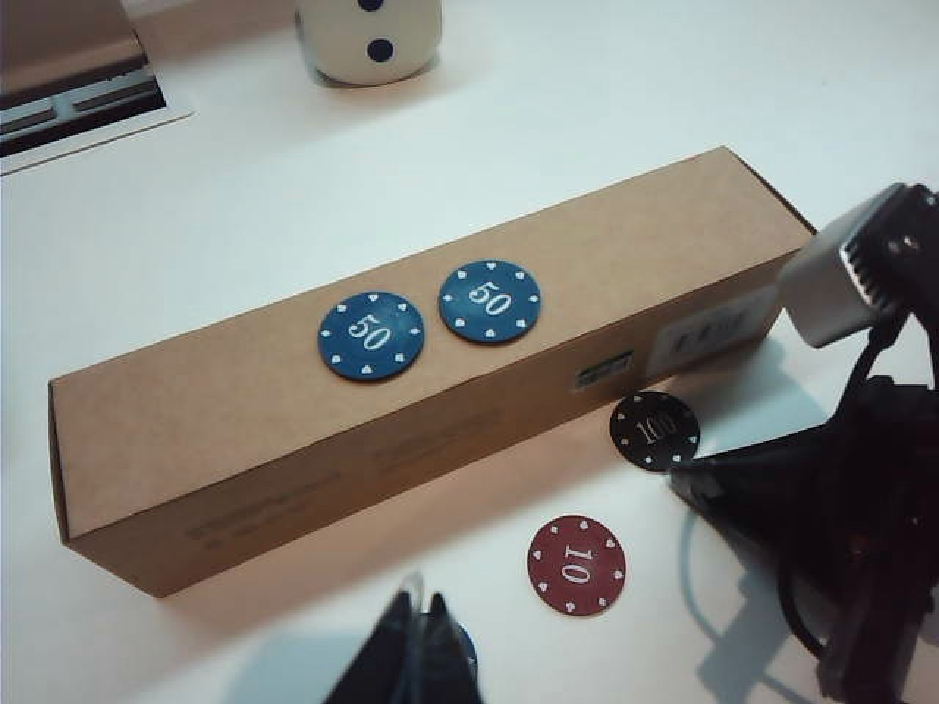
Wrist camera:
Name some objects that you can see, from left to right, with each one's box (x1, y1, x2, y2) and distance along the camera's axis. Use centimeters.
- brown cardboard box: [50, 148, 810, 595]; 21.8 cm
- large white die: [298, 0, 442, 85]; 39.8 cm
- blue poker chip: [318, 292, 424, 381]; 24.1 cm
- blue poker chip: [439, 260, 541, 343]; 24.9 cm
- red poker chip: [527, 515, 626, 616]; 26.4 cm
- black poker chip: [609, 392, 700, 472]; 29.4 cm

